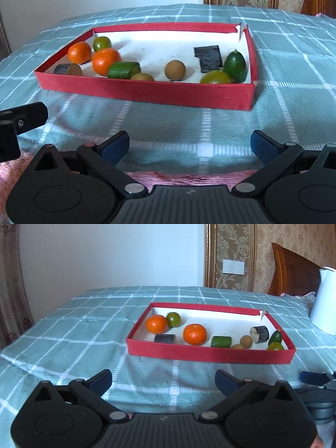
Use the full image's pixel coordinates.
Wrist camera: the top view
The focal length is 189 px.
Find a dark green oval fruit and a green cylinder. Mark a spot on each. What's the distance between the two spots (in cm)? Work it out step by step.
Dark green oval fruit: at (234, 66), depth: about 21.8 cm
Green cylinder: at (123, 69), depth: about 21.5 cm
Gap in the image plane: about 13.3 cm
Depth gap = 21.8 - 21.5 = 0.3 cm
Total distance = sqrt(gap in the image plane^2 + depth gap^2) = sqrt(13.3^2 + 0.3^2) = 13.3 cm
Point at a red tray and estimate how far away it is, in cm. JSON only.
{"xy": [146, 94], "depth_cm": 19.9}
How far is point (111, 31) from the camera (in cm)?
36.6
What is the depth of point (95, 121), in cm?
18.8
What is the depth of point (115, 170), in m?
0.07
